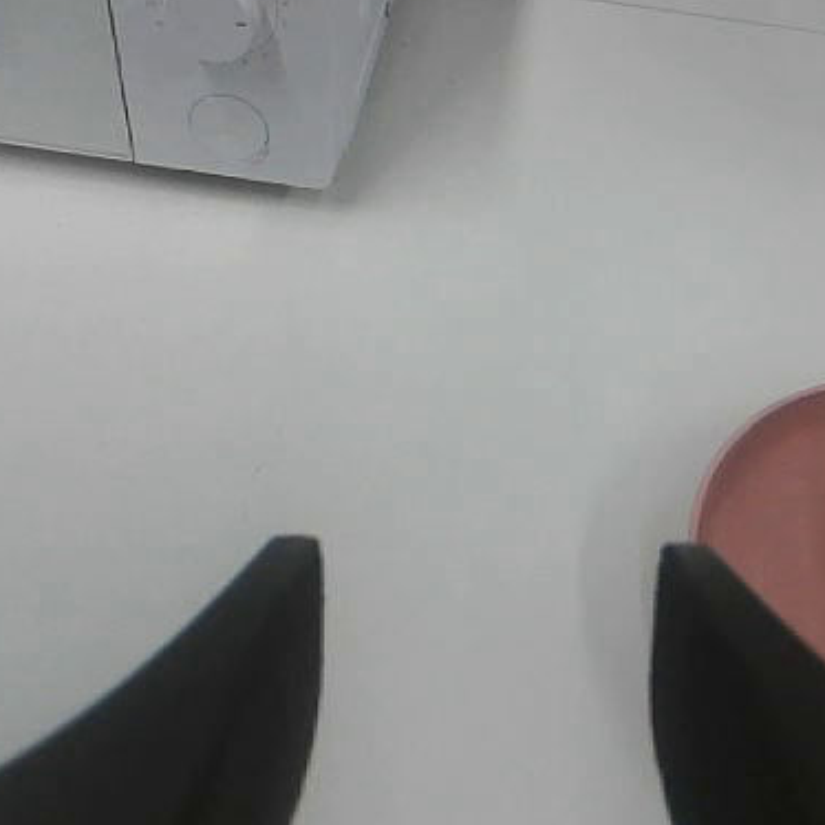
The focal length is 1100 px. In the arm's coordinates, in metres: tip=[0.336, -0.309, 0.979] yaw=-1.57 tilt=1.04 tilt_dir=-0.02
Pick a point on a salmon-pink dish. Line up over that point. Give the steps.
Salmon-pink dish: at (786, 504)
Going straight down, the gripper lands: below the image
Gap right in the image ≈ 0.124 m
Gap up in the image ≈ 0.155 m
Image right, in the arm's axes = (cos(yaw), sin(yaw)) = (cos(-1.57), sin(-1.57)) = (0.001, -1.000)
Image up, in the arm's axes = (-sin(yaw), cos(yaw)) = (1.000, 0.001)
Move = gap right * image right + gap up * image up = 0.124 * (0.001, -1.000) + 0.155 * (1.000, 0.001) = (0.155, -0.124) m
Goal = tip + move = (0.336, -0.309) + (0.155, -0.124) = (0.491, -0.433) m
Length of the move = sqrt(0.155^2 + (-0.124)^2) = 0.198 m
Already lined up (within 0.02 m)? 0.198 >= 0.02, so no
